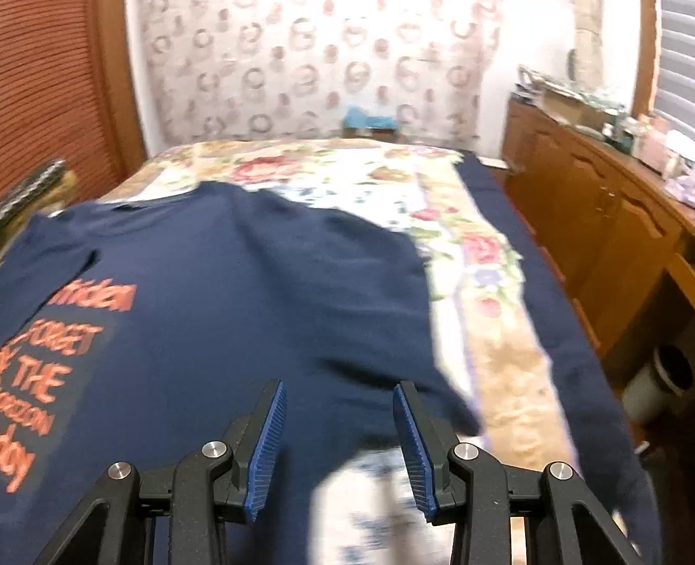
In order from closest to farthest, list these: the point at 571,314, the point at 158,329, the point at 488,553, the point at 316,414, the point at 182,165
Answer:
the point at 488,553 → the point at 316,414 → the point at 158,329 → the point at 571,314 → the point at 182,165

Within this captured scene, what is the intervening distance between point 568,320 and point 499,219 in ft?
1.328

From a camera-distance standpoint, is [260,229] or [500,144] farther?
[500,144]

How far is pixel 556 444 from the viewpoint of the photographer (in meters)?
0.368

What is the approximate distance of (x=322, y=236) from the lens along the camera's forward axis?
0.265 meters

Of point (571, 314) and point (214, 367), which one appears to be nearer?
point (214, 367)

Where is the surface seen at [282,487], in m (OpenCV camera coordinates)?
(-0.029, 0.091, 0.123)

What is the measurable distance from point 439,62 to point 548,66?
2.561 feet

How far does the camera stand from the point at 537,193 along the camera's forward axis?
59.74 inches

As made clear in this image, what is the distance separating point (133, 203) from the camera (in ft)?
1.108

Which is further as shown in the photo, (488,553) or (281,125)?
(281,125)

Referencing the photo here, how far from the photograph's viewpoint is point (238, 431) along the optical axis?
0.273 feet

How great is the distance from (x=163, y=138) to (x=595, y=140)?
2640mm

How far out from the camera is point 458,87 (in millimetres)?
1674

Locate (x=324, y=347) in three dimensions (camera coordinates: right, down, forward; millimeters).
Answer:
(-13, 36, 178)

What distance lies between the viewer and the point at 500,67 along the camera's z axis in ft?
5.192

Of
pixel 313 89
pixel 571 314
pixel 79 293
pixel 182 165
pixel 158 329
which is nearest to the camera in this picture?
pixel 158 329

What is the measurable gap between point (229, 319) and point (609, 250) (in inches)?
50.62

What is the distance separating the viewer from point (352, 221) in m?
0.281

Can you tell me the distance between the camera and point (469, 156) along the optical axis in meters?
1.298

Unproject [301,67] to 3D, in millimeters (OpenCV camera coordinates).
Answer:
(-270, -1333, 1696)

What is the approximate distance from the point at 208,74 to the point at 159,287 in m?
2.150

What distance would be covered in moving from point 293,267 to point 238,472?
0.171m
